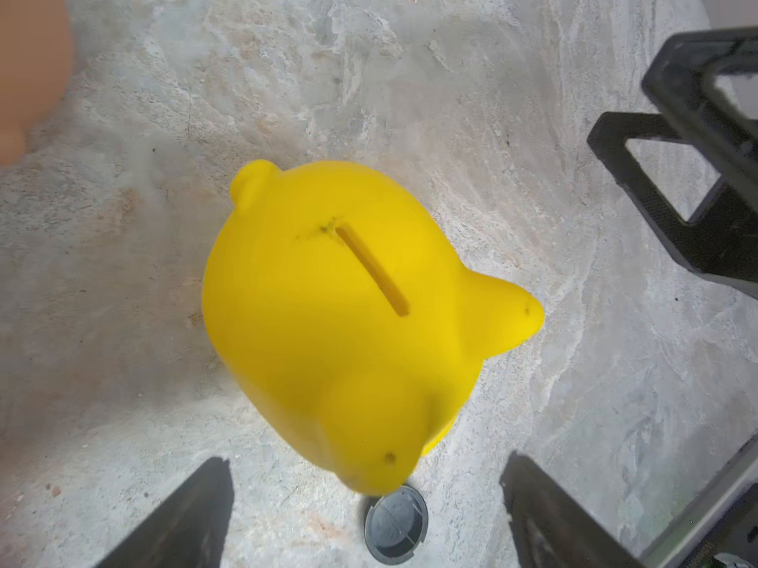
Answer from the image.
If you set aside whichever of the yellow piggy bank and the loose black plug is farther from the camera, is the yellow piggy bank what remains?
Yes.
Would the loose black plug need a longer hook than the yellow piggy bank to pull it in to the camera?
Yes.
